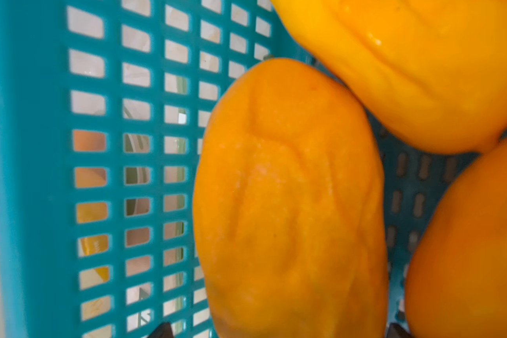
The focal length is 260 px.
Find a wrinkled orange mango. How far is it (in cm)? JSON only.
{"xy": [291, 219], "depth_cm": 7.3}
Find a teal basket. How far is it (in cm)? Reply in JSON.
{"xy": [9, 170], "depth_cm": 6.6}
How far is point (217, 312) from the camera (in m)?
0.086
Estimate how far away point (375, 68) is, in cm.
7.0
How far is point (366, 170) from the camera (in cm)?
7.6
